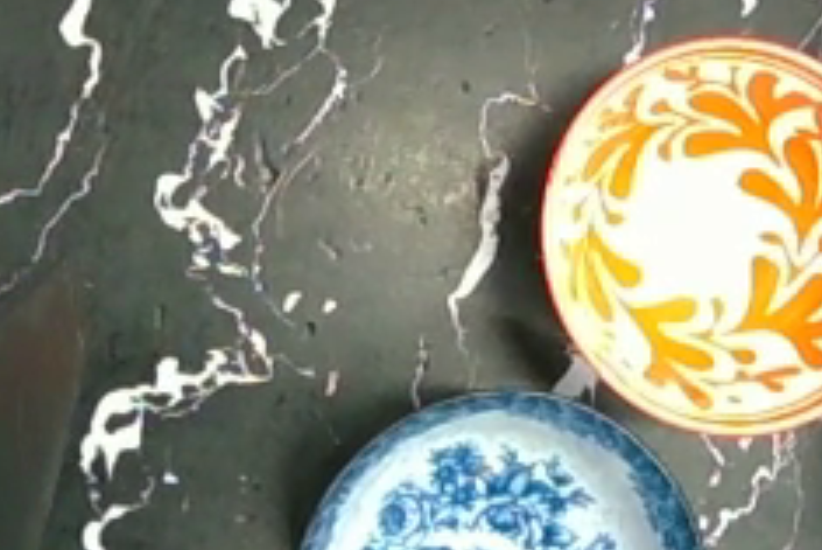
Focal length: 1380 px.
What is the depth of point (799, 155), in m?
0.433
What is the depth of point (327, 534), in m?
0.383
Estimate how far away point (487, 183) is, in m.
0.444
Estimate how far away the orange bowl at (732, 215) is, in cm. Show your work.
Real size ≈ 11.3 cm
Opposite edges: (661, 415), (795, 54)
Size in pixels = √((795 − 661)² + (415 − 54)²) = 385 px
Distance = focal length × real size ÷ size in pixels = 1380 × 11.3 ÷ 385 = 40.5 cm
